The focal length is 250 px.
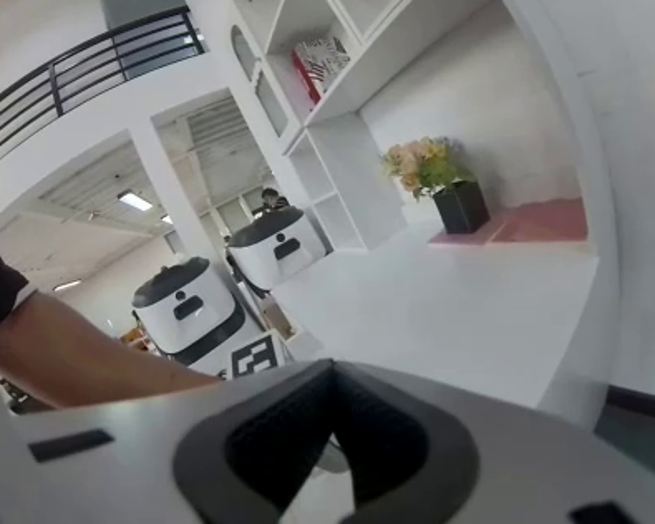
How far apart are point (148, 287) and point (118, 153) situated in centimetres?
212.8

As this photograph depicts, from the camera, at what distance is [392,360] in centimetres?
37.8

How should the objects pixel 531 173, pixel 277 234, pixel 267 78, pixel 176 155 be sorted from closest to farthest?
pixel 531 173
pixel 267 78
pixel 277 234
pixel 176 155

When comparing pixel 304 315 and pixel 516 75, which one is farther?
pixel 304 315

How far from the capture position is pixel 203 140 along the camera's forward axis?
2959mm

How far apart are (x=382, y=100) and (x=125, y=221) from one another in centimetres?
487.3

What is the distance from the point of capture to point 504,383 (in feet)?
0.764

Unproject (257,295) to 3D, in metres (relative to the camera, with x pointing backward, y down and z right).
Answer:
(-1.555, 0.216, -0.436)

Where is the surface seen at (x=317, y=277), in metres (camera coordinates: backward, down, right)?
(-0.985, 0.062, -0.040)

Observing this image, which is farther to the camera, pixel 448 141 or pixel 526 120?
pixel 448 141

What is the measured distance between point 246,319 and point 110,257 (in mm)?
4982

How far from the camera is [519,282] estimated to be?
0.350 meters

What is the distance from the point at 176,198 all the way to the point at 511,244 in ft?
7.460

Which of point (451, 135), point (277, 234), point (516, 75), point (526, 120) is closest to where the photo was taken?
point (516, 75)

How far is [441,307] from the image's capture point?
421mm

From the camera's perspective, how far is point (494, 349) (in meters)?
0.282

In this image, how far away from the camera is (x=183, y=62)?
1771 millimetres

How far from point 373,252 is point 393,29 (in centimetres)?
67.4

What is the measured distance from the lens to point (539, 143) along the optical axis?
0.427 meters

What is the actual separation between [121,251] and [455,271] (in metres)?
6.285

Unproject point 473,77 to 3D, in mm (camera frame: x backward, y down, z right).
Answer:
(-471, -459, 363)

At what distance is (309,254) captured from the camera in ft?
5.069
